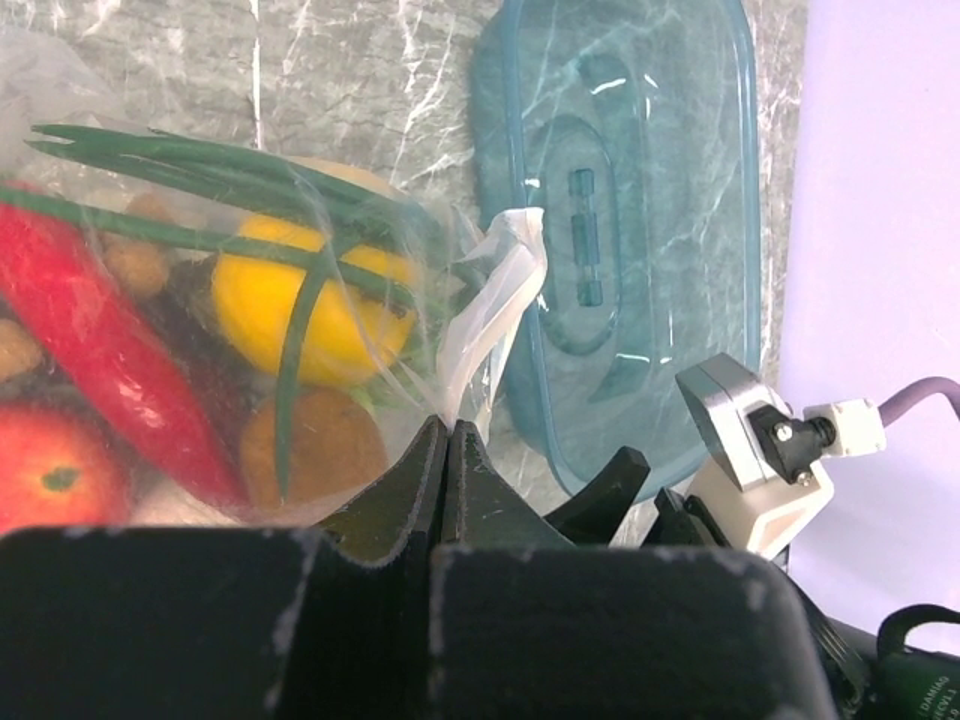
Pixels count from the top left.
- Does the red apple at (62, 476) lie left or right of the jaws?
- left
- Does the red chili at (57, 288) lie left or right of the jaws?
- left
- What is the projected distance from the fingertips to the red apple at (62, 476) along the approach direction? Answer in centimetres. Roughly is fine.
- approximately 2 centimetres
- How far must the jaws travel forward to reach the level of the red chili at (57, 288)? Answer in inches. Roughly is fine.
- approximately 3 inches
